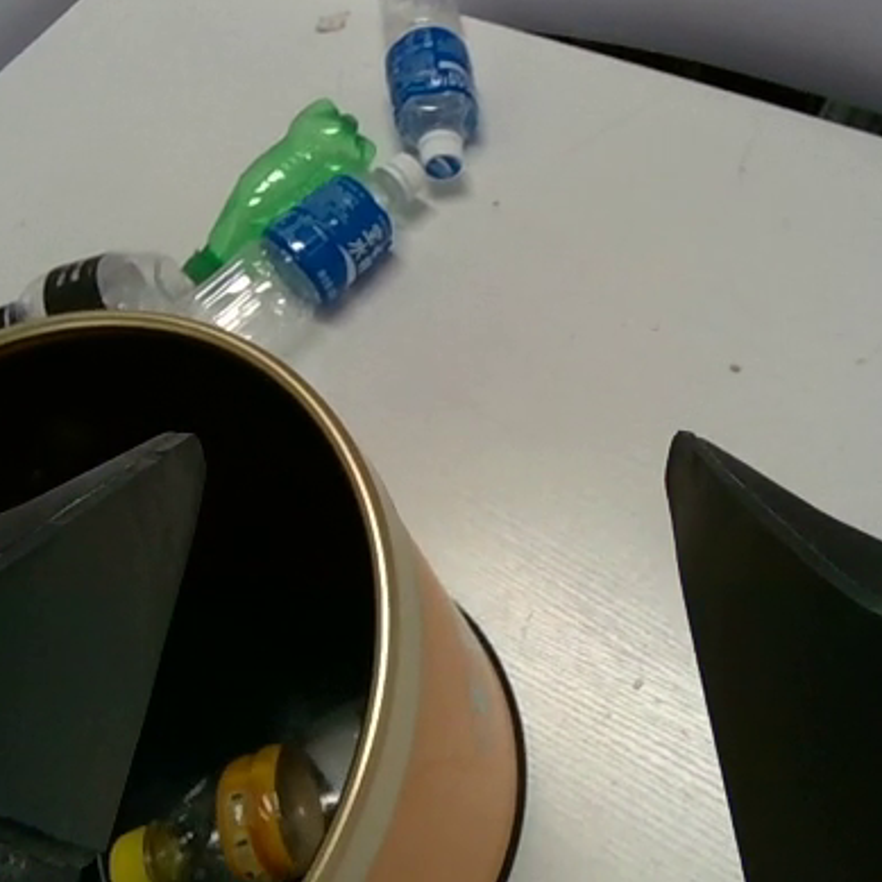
**Question:** Sideways move to line up with the yellow cap, please.
**Answer:** left 14.4 cm

